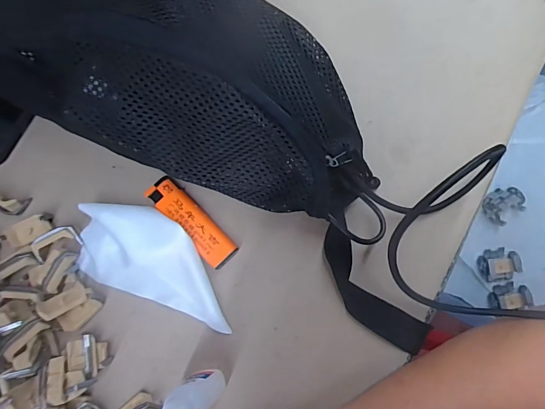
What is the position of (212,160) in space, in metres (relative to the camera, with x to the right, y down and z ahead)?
(-0.038, -0.028, 0.249)

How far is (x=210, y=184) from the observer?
261mm

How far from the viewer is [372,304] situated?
0.282m

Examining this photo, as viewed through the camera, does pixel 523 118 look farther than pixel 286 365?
Yes

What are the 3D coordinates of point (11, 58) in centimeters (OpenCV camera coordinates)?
(-17.3, -9.7, 26.9)

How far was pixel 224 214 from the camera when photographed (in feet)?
1.009

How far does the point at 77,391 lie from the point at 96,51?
0.230 meters

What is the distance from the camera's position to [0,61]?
27.1 cm

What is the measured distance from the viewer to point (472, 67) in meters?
0.298

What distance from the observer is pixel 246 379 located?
0.957 ft

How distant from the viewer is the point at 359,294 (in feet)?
0.935

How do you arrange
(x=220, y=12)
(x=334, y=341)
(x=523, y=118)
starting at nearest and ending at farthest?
(x=220, y=12) → (x=334, y=341) → (x=523, y=118)

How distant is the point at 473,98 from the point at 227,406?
30.4 cm

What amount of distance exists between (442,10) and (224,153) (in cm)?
22.3

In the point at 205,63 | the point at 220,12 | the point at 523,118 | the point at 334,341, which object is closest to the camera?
the point at 205,63

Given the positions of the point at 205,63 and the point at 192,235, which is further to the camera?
the point at 192,235

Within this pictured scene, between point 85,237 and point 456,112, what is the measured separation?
311mm

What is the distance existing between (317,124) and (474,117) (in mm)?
141

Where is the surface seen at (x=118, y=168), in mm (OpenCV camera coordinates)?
(-125, -29, 323)

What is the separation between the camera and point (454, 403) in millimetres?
231

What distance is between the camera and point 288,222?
29.8cm

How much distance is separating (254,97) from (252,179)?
0.055 meters

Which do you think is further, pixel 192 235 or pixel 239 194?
pixel 192 235
